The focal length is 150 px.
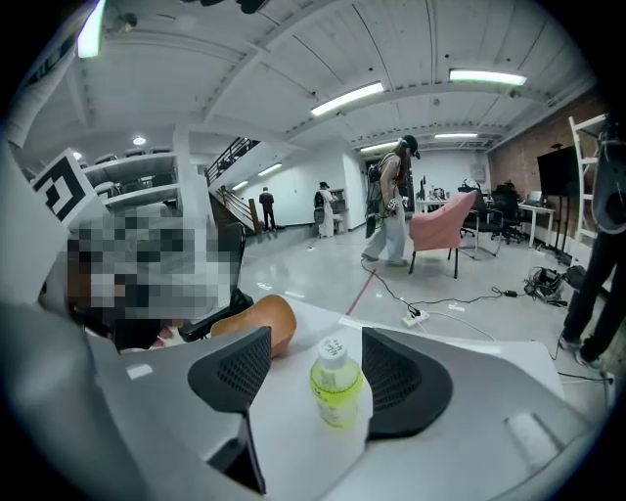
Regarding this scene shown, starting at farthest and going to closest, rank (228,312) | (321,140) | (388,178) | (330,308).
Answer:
(321,140), (388,178), (330,308), (228,312)

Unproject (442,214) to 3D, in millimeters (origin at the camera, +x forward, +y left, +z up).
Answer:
(1080, -1189, 376)

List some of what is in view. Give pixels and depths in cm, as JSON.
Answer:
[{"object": "yellow-green bottle", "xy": [336, 387], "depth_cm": 12.9}]

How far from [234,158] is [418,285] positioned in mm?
6588

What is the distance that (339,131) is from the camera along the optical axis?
3.269m

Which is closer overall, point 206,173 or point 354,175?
point 354,175

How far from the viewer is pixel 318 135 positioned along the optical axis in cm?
338.7

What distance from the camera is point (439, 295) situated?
100.2 cm

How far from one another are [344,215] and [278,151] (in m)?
2.996

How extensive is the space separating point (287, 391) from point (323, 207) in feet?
12.329

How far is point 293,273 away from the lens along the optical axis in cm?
199.0

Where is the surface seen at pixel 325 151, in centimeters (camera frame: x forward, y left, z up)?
(389.8, -36.3, 313.6)

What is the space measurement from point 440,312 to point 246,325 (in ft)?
3.979

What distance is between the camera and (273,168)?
4794 mm

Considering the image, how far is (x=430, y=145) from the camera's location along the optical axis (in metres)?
3.219

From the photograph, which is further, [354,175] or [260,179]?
[260,179]

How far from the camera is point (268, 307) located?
1.500ft

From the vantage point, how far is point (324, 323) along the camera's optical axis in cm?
44.9
